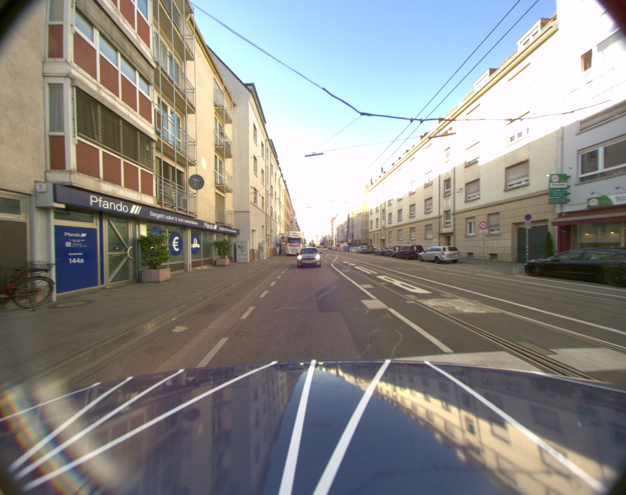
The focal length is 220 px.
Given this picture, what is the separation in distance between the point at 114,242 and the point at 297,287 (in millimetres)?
6936

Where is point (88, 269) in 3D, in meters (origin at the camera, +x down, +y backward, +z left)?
(0.58, -6.57, 6.75)

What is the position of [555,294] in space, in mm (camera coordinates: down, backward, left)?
(1395, -6979, -7653)

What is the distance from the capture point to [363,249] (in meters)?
43.5

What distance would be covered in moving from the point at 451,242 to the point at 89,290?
87.0 feet

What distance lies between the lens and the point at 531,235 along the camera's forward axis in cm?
1505

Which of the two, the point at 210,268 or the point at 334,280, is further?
the point at 210,268

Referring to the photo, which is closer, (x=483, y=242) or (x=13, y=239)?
(x=13, y=239)

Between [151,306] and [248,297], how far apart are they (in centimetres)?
267

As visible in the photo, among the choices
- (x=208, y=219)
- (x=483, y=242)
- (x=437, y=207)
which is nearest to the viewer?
(x=208, y=219)

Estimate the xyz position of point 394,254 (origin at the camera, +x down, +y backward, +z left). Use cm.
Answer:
(55, -2849, -1037)

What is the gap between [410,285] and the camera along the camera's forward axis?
8766 millimetres

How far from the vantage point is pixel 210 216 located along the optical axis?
14.8m

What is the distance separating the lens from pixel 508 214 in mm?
16288

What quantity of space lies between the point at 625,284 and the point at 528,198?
9091mm

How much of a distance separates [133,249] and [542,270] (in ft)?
58.7

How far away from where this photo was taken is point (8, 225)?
15.7 feet

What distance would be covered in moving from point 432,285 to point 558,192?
38.7 feet

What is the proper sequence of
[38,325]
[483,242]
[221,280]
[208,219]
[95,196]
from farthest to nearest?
[483,242] → [208,219] → [221,280] → [95,196] → [38,325]

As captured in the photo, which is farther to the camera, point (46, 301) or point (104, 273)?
point (104, 273)

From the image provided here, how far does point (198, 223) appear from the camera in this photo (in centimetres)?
1206

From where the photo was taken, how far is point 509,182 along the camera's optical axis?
16467 millimetres

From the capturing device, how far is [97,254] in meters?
6.85
